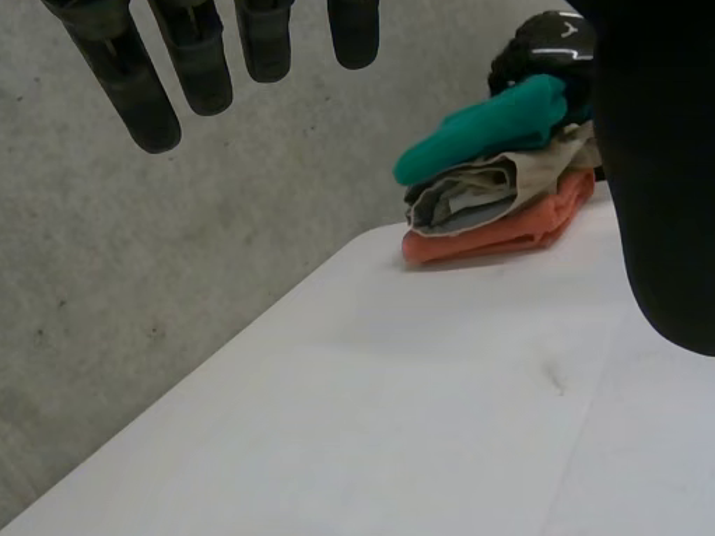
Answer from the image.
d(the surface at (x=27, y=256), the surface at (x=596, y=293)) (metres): 0.602
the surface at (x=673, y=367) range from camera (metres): 0.367
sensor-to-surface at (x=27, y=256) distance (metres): 0.621
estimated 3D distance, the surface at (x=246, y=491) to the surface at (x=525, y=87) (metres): 0.459
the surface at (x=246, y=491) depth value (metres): 0.441
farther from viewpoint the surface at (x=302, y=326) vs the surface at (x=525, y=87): surface at (x=302, y=326)
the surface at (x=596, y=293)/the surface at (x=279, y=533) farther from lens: surface at (x=596, y=293)
